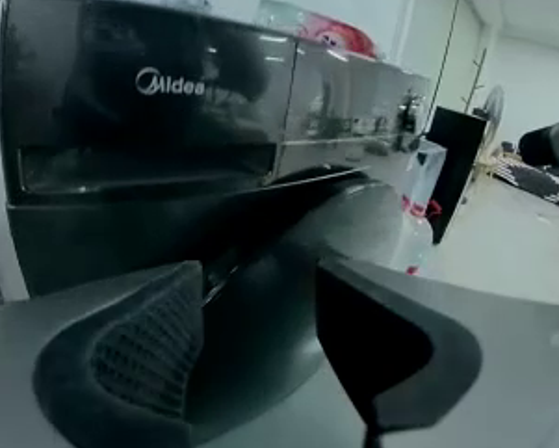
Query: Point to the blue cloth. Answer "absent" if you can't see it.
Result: absent
